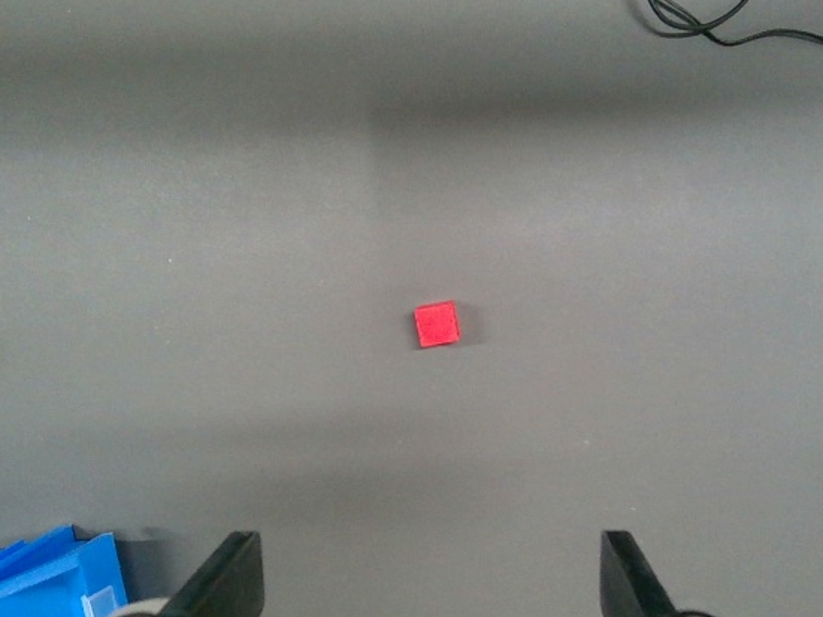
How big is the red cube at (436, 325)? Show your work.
Actual size ≈ 4.1 cm
Opposite edges: (433, 303), (440, 344)
Size in the image = √((440 − 433)² + (344 − 303)²) = 42 px
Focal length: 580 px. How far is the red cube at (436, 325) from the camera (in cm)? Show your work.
Distance = focal length × actual size / size in the image = 580 × 4.1 / 42 = 56.6 cm
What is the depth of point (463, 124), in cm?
54.7
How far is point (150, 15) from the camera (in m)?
0.546
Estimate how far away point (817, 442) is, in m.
0.573
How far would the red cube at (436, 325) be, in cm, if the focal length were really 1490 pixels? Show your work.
Distance = focal length × actual size / size in the image = 1490 × 4.1 / 42 = 145.5 cm
